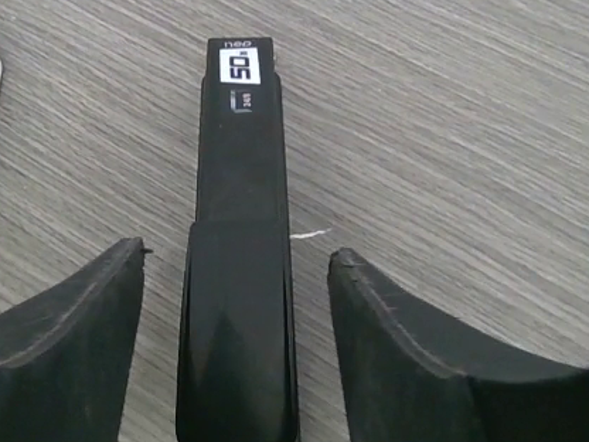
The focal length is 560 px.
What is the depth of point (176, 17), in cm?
24.1
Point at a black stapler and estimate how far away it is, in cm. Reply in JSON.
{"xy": [239, 136], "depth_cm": 16.7}
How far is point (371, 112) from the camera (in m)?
0.222
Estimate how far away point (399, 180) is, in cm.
21.1
